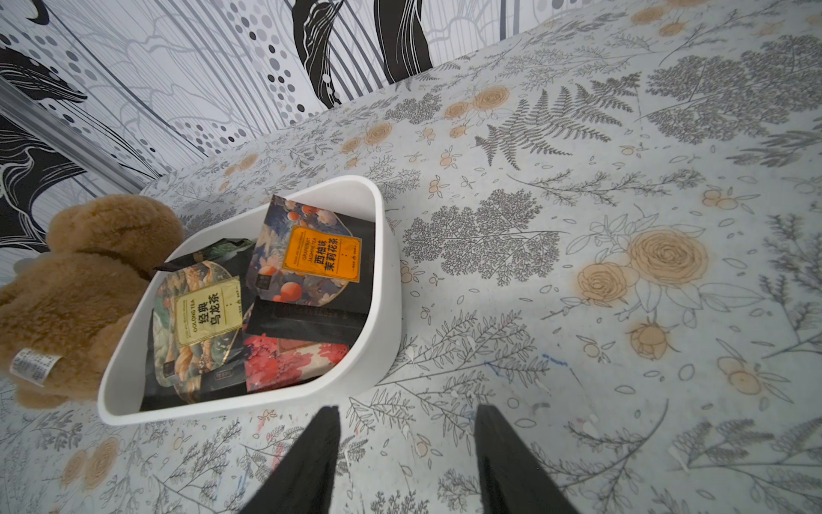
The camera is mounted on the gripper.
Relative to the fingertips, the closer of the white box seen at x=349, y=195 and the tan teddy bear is the white box.
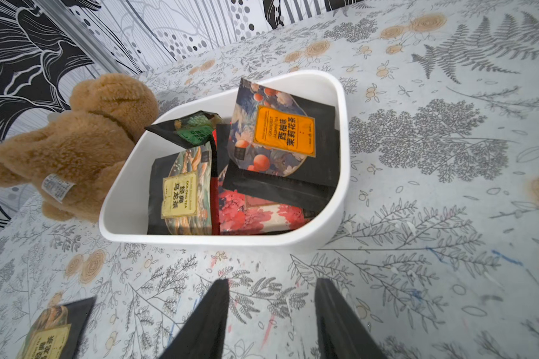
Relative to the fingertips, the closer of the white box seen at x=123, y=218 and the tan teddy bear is the white box.
